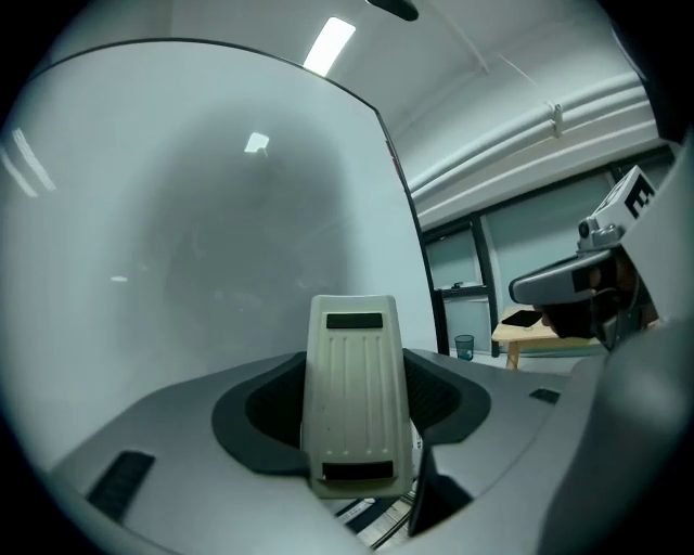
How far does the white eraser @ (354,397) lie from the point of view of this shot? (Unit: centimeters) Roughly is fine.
7cm
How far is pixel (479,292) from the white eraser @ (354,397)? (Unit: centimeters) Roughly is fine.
232cm
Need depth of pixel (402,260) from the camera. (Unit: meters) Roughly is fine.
0.29m
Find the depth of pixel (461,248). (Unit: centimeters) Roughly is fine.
186cm
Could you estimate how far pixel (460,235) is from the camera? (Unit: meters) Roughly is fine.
1.84m
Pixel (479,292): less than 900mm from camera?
Nope
